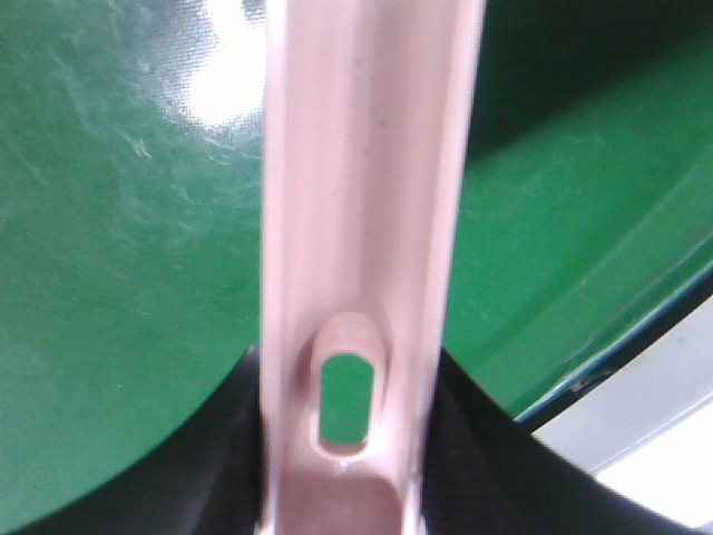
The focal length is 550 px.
Seen from the camera, the handle @ 362,223 lies at a depth of 11.0 cm.
From the camera's viewpoint, the farther of the surface at 691,398 and the surface at 189,36 is the surface at 691,398.
Of the surface at 57,56 and the surface at 418,454, the one in front from the camera's view is the surface at 418,454.
The distance from the camera to the surface at 108,99 comes out to 17.0 cm.
From the lens, the surface at 673,126 is about 16.1 cm away.
Seen from the camera, the surface at 160,323 lies at a depth of 22.5 cm.
As the crow flies, the surface at 57,56 to the handle @ 362,223 is 11.6 cm.
